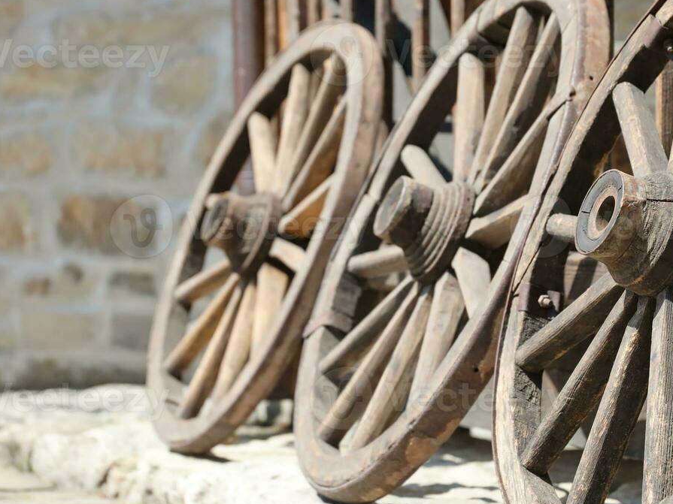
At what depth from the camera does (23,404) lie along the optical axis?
5.22 meters

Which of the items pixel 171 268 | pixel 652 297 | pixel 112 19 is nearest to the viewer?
pixel 652 297

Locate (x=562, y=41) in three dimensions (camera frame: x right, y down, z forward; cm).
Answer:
(55, -51, 295)

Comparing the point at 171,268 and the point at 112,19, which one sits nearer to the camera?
the point at 171,268

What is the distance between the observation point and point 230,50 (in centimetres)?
564

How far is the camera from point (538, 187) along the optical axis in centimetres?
271

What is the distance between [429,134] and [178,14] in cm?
241

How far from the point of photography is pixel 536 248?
8.56 feet

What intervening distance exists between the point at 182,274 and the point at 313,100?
2.61 feet

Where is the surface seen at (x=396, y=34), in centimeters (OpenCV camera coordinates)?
(23, -82, 459)

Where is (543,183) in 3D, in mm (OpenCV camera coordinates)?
(459, -152, 2698)

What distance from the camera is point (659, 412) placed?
212cm

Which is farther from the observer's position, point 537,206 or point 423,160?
point 423,160

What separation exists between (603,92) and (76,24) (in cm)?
347

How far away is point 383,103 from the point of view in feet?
12.6

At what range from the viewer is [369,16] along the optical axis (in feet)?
15.1

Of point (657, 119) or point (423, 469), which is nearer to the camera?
point (657, 119)

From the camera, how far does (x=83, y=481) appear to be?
4044mm

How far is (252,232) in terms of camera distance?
4007 millimetres

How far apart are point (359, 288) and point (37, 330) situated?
258cm

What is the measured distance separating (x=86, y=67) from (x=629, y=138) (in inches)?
142

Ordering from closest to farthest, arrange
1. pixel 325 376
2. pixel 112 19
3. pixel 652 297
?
pixel 652 297, pixel 325 376, pixel 112 19

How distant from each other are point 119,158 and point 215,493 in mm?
2546
